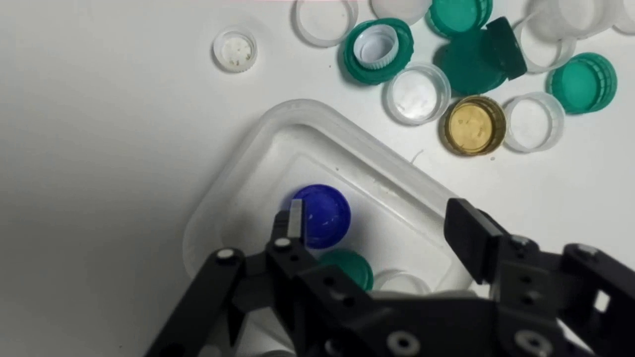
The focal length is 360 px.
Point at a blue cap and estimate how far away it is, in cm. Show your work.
Location: (327, 209)
Opposite edges: (316, 184), (333, 245)
Apparent size = sqrt((333 - 316)^2 + (245 - 184)^2) = 63 px
Physical size ≈ 4.0 cm
Depth = focal length * physical size / apparent size = 360 * 4.0 / 63 = 22.9 cm
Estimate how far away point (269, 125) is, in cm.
23.3
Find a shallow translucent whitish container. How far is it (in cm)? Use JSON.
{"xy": [305, 148], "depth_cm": 23.9}
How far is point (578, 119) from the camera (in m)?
0.255
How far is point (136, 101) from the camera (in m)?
0.232
